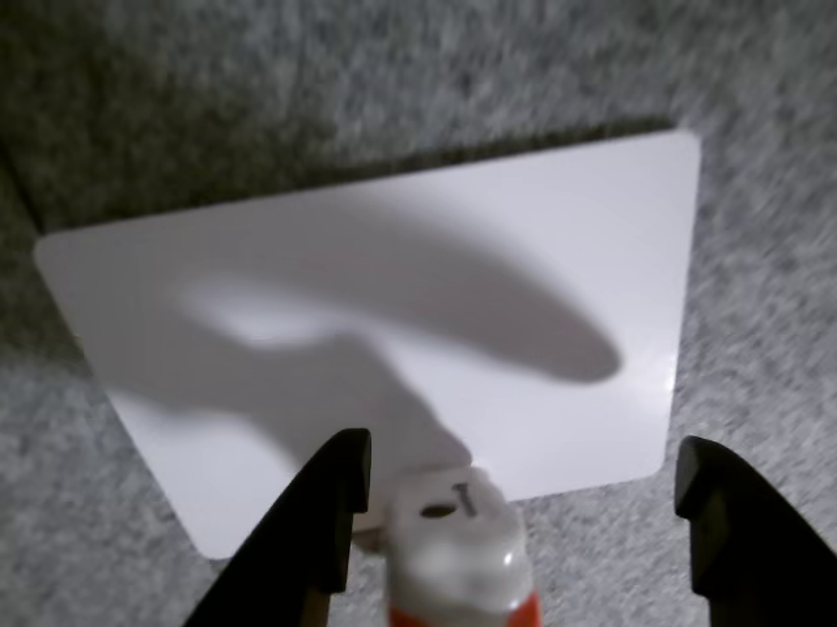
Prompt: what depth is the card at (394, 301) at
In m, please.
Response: 0.096

